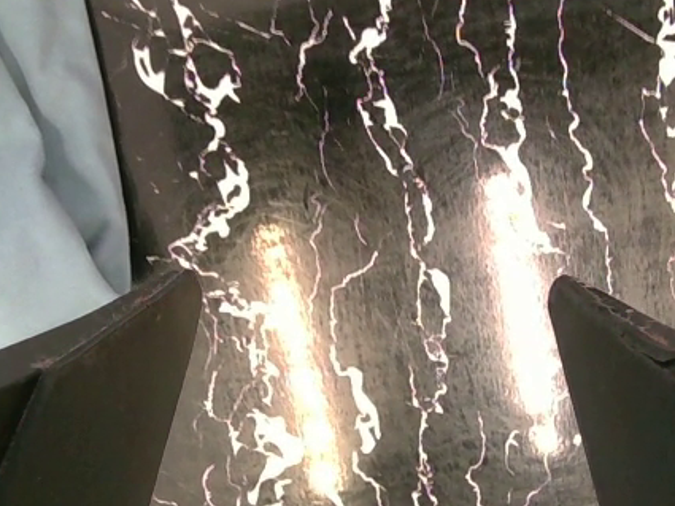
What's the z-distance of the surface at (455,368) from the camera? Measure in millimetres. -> I'd estimate 353 millimetres.
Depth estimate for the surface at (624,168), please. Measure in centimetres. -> 32.4 centimetres from the camera.
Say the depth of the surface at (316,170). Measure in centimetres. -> About 33.2 centimetres.
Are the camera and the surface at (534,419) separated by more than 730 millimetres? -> No.
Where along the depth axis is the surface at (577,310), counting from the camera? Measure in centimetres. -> Looks like 12.9 centimetres.
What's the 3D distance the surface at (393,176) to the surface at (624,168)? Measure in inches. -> 5.0 inches or so.
